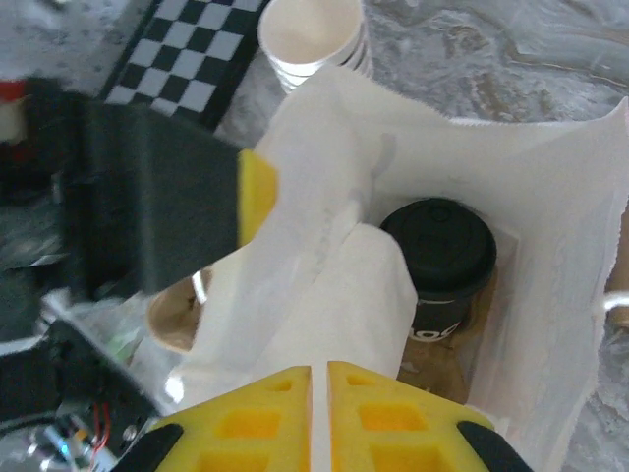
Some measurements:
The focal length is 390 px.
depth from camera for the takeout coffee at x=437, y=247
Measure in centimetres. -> 27.1 cm
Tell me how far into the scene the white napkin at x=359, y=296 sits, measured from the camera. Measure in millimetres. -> 225 mm
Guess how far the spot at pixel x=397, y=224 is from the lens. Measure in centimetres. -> 29.0 cm
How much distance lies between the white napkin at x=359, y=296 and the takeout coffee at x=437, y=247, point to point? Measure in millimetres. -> 81 mm
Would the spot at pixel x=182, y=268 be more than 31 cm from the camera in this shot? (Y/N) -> N
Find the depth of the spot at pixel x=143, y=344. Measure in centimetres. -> 47.9 cm
